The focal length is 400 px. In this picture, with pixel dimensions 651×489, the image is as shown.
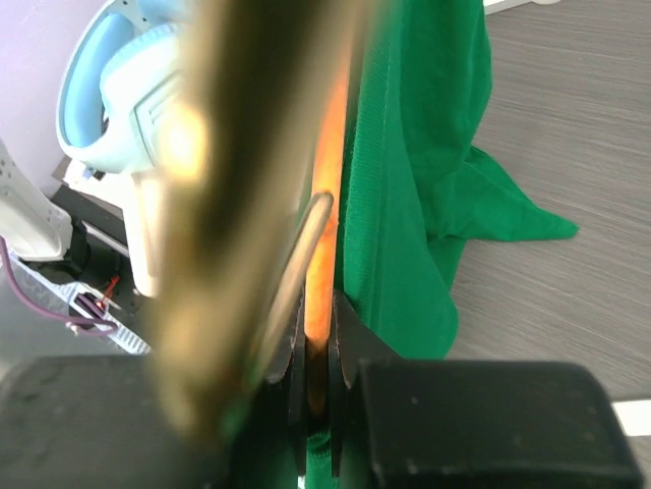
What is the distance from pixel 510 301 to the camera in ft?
1.518

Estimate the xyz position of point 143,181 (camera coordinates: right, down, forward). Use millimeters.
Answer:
(-169, -57, 366)

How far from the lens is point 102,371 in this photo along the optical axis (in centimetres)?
3.3

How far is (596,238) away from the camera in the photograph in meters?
0.456

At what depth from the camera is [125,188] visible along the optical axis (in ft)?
1.180

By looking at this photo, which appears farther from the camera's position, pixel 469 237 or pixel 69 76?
pixel 469 237

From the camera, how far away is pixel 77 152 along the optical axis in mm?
324

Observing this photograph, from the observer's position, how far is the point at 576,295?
0.443 m

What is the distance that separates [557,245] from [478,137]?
0.582 feet

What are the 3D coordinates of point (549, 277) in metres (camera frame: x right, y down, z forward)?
(0.258, 0.039, 0.458)

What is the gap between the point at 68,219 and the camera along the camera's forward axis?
0.537 meters

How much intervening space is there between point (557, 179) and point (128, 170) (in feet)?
1.580

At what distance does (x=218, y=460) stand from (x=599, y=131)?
597 mm

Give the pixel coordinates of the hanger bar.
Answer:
(329, 204)

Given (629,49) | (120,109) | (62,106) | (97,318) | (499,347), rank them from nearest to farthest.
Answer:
(120,109) → (62,106) → (499,347) → (629,49) → (97,318)

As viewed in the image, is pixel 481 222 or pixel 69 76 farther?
pixel 481 222

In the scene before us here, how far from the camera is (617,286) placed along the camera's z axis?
43.3 cm

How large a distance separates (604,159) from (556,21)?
0.229 m
